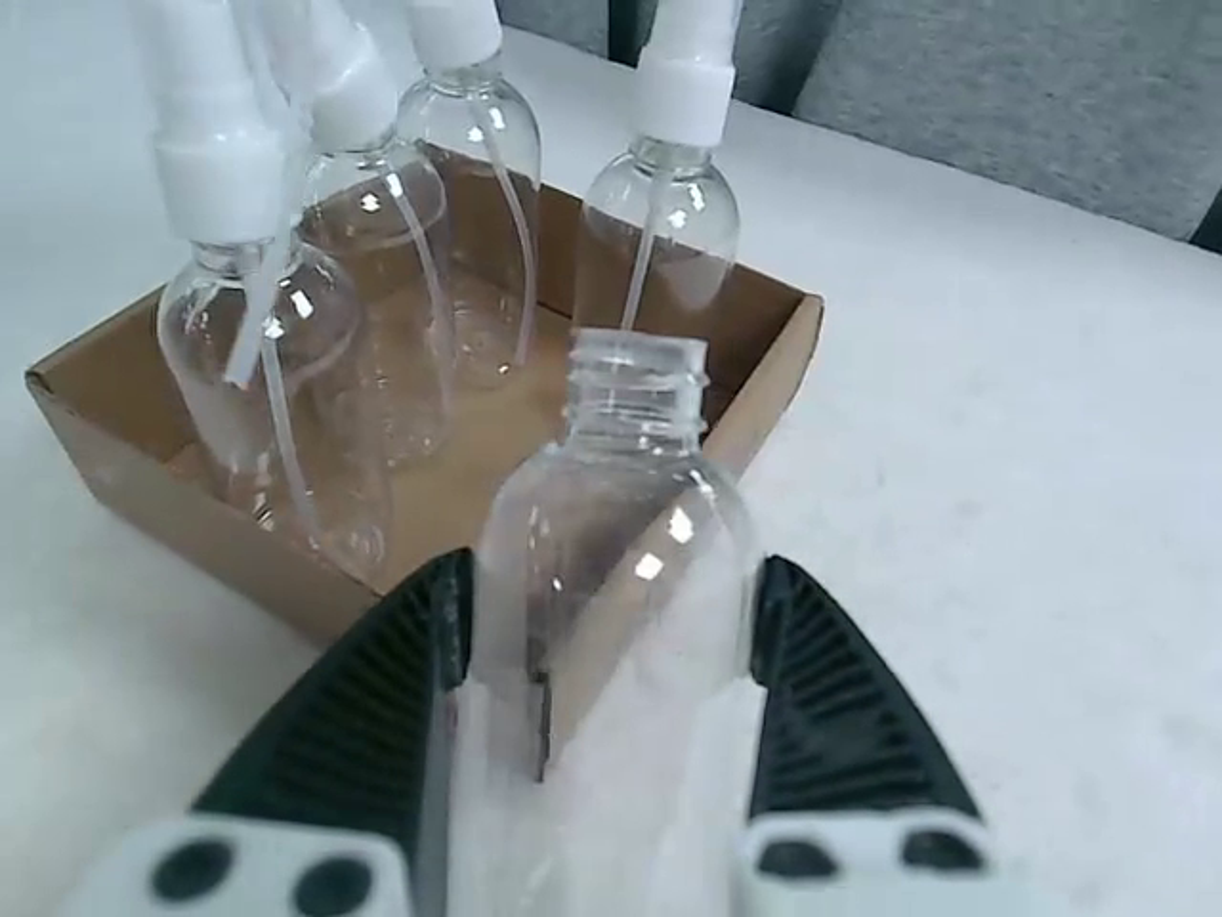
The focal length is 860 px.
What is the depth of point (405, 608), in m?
0.114
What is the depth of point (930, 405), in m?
0.314
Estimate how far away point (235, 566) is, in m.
0.223
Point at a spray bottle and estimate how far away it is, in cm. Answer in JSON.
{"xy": [375, 195], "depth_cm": 20.1}
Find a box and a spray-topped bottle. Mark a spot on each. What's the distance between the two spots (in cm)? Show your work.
Box: pixel (104, 390), depth ≈ 21.8 cm
Spray-topped bottle: pixel (260, 323), depth ≈ 17.0 cm
Offset across the image ≈ 6.1 cm
Depth offset = 21.8 − 17.0 = 4.8 cm
Total distance = √(offset across the image² + depth offset²) = √(6.1² + 4.8²) = 7.8 cm
